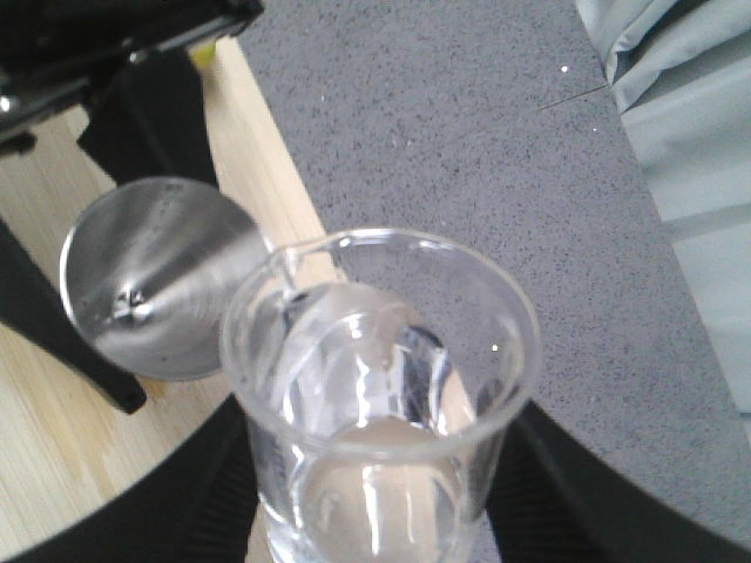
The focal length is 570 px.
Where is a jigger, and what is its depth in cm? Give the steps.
Pixel: (157, 257)
Endpoints: (116, 362), (195, 182)
Apparent size = √((195 - 116)² + (362 - 182)²) = 197 px
Actual size ≈ 4.3 cm
Depth = focal length × actual size / apparent size = 570 × 4.3 / 197 = 12.4 cm
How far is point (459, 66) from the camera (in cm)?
41.3
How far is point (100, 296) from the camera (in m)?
0.126
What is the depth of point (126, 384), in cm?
13.8
